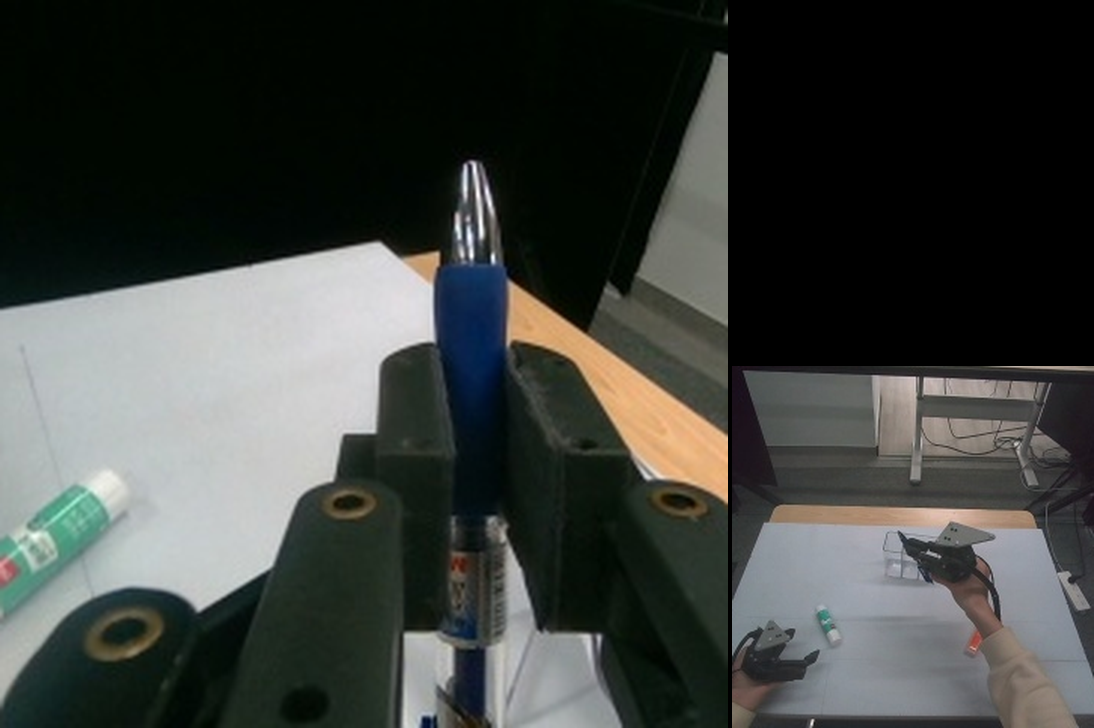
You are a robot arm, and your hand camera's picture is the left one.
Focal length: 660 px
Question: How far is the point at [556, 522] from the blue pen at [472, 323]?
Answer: 3.3 centimeters

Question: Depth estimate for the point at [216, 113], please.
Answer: 83.7 centimeters

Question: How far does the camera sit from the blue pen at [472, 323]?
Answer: 9.6 centimeters

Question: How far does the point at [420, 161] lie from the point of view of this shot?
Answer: 112.7 centimeters

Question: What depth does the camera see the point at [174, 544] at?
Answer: 32.0 centimeters

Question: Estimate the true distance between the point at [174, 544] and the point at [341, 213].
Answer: 81.0 centimeters

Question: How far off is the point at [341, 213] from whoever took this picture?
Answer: 105.9 centimeters

